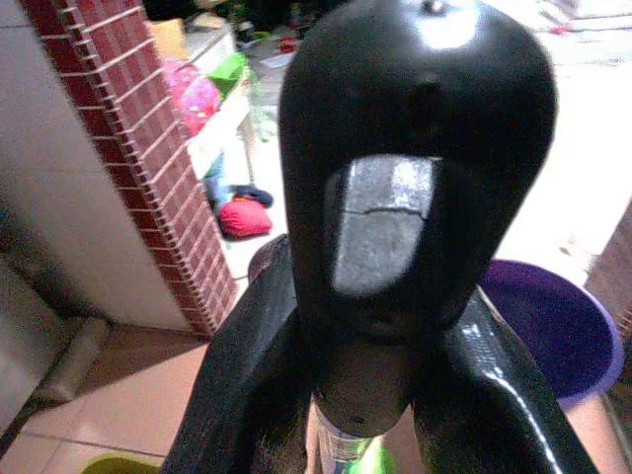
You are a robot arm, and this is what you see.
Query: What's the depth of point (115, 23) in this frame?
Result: 58.5 cm
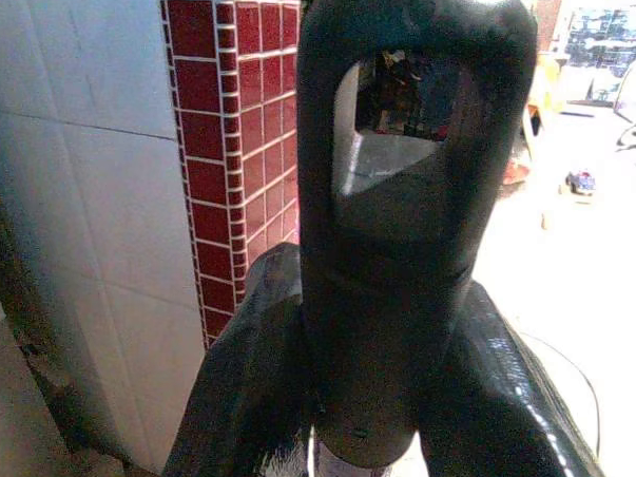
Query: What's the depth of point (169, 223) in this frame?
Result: 48.2 cm
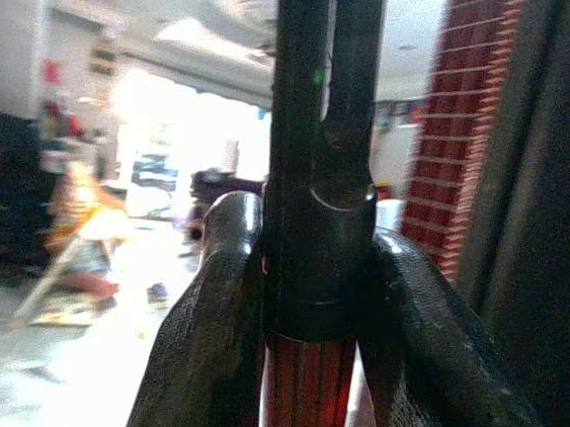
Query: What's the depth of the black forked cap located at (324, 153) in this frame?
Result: 6.9 cm
